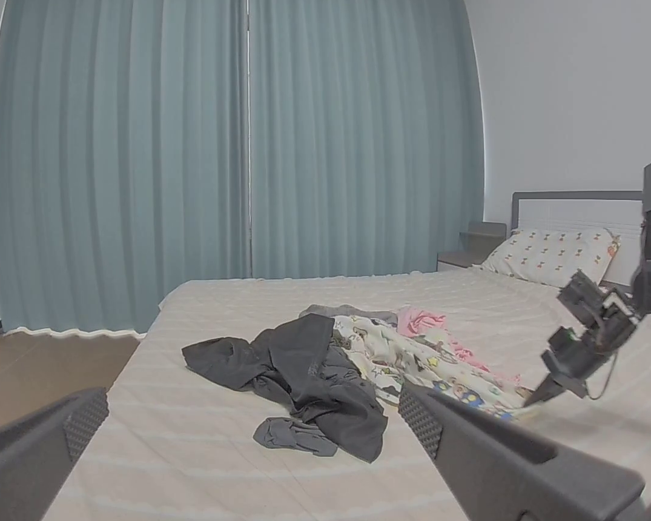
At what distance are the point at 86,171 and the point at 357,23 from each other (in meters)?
1.907

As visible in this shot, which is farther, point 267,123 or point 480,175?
point 480,175

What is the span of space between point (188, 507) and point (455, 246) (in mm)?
2255

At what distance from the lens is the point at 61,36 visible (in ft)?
3.759

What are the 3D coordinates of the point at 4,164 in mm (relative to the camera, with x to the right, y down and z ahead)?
(-1863, -553, 1173)

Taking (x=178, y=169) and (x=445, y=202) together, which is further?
(x=445, y=202)

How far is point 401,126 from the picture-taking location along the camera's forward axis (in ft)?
6.212

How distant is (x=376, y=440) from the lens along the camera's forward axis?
0.442 meters

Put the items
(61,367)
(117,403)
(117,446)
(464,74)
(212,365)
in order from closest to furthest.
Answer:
1. (117,446)
2. (117,403)
3. (212,365)
4. (61,367)
5. (464,74)

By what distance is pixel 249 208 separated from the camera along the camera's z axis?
1.685 metres

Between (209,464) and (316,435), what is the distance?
16.9 centimetres

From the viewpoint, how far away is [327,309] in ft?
2.655

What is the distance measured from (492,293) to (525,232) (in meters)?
0.691

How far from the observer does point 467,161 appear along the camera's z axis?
2141 mm

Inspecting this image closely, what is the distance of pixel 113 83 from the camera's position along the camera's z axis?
1327 millimetres

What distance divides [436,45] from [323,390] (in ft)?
7.684

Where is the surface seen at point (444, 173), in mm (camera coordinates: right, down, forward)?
(816, -567, 2070)

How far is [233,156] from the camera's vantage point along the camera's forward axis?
63.70 inches

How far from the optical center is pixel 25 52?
1.078m

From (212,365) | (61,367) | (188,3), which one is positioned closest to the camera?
(212,365)

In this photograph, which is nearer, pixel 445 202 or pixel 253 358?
pixel 253 358

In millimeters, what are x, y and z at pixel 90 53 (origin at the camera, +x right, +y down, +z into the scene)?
(-1303, -1214, 1239)

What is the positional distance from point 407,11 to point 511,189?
1.378 m
